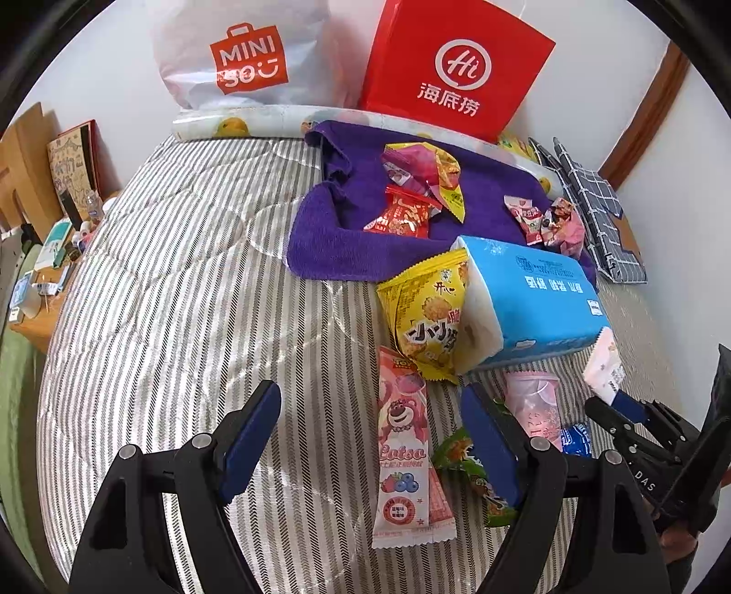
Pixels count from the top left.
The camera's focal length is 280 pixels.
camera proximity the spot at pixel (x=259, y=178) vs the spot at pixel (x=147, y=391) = spot at pixel (x=147, y=391)
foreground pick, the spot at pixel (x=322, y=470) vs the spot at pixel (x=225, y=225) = spot at pixel (x=322, y=470)
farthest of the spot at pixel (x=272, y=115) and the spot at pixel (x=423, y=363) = spot at pixel (x=272, y=115)
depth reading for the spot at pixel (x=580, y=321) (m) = 0.17
